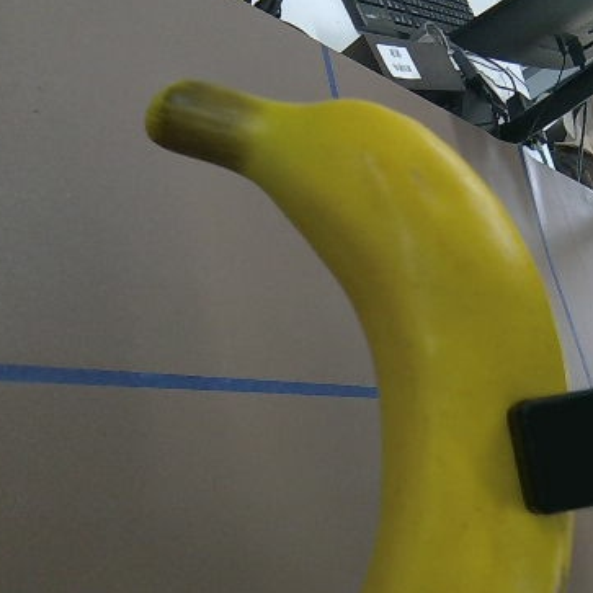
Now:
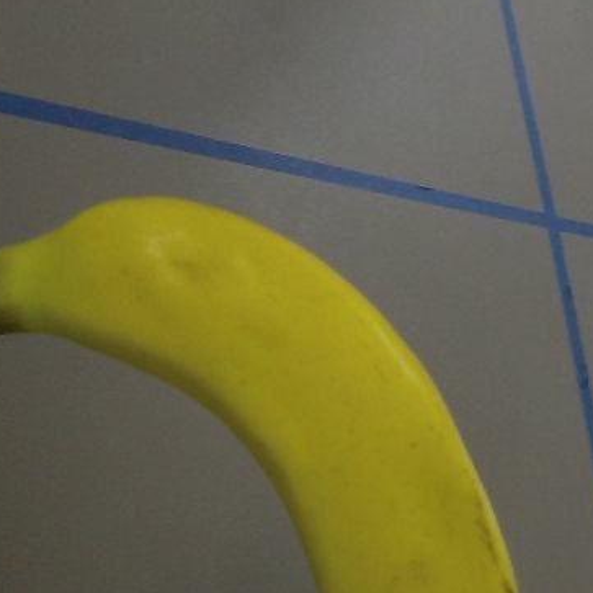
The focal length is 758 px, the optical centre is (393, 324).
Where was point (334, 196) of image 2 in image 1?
out of view
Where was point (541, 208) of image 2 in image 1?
out of view
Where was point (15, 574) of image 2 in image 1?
out of view
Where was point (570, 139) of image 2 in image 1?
out of view
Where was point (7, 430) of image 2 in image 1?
out of view
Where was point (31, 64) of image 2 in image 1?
out of view
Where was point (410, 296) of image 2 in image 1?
out of view
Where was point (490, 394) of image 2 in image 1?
out of view
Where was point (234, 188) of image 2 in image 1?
out of view
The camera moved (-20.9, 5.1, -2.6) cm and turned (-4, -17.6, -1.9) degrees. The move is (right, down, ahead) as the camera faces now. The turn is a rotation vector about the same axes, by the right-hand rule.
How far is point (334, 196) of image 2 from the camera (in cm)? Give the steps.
Same point in image 1: out of view, so can't triangulate
Estimated depth ≈ 38.1 cm
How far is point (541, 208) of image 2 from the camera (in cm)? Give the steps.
Same point in image 1: out of view, so can't triangulate
Estimated depth ≈ 46.5 cm
